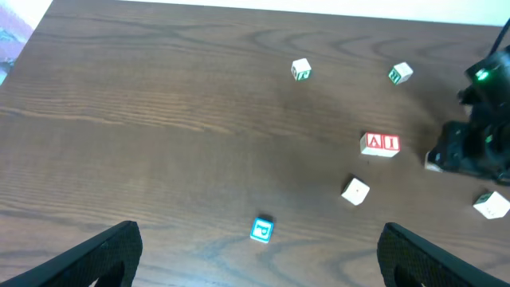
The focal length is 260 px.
Please tell me the depth of the cube near (301, 68) as seen from the camera. A rough figure will do. Answer in a sentence.
In this image, the depth of the cube near (301, 68) is roughly 53 cm.

Please tell me the depth of the white block near (355, 194) as seen from the camera. A rough figure will do. Answer in a sentence.
In this image, the depth of the white block near (355, 194) is roughly 43 cm.

The white block near (355, 194): how wide? A rough figure will do. Answer in a sentence.
Width-wise, the white block near (355, 194) comes in at 3 cm.

Edge to edge, how wide is the cube near (301, 68)? A rough figure will do. Answer in a sentence.
Measured across, the cube near (301, 68) comes to 4 cm.

dist the white block near (355, 194) to the cube near (301, 68)? A rough figure will do. Answer in a sentence.
The actual distance between the white block near (355, 194) and the cube near (301, 68) is close to 27 cm.

